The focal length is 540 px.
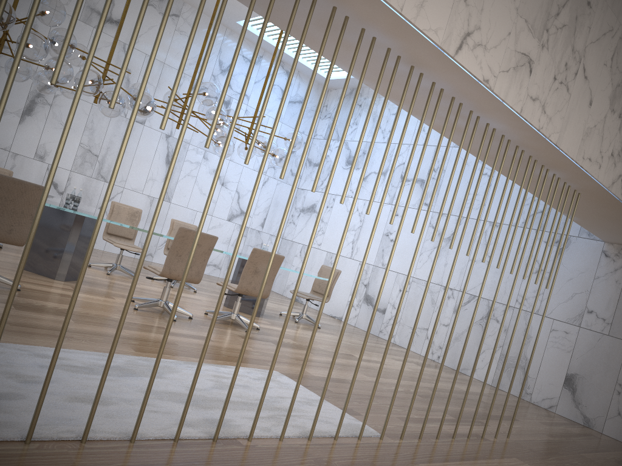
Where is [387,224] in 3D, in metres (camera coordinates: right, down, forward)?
(1.49, -0.16, 10.55)

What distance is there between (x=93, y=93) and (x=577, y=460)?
6.04 m

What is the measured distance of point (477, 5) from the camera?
129 inches

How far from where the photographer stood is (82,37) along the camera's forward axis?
9277mm

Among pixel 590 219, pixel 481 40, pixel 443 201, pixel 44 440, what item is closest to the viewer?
pixel 44 440

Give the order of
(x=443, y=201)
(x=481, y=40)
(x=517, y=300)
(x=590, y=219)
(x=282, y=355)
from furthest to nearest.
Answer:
1. (x=517, y=300)
2. (x=590, y=219)
3. (x=282, y=355)
4. (x=443, y=201)
5. (x=481, y=40)

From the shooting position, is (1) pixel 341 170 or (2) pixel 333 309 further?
(1) pixel 341 170

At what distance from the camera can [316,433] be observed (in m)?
3.52

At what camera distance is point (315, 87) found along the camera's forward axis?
12667 millimetres

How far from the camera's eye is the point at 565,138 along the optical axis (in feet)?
14.0

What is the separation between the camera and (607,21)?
173 inches

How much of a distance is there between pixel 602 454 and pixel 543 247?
10.8 feet

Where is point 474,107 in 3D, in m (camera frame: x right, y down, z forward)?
(1.19, -0.92, 3.95)

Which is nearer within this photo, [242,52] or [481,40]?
[481,40]

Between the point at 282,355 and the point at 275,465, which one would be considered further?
the point at 282,355

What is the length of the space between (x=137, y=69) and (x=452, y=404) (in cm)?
795

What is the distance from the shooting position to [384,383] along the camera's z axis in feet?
19.3

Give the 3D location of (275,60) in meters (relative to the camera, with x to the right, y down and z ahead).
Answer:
(-0.78, -3.78, 11.84)

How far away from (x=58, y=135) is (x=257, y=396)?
7.29 metres

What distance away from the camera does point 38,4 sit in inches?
80.1

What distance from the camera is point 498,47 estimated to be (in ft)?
11.5

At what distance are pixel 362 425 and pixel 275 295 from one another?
8.23m

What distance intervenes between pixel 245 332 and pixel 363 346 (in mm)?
3017
